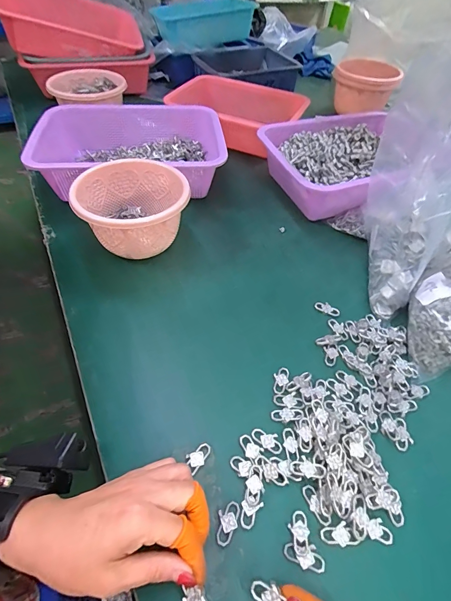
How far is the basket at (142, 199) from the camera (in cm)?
46.6
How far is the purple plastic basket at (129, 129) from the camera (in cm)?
58.2
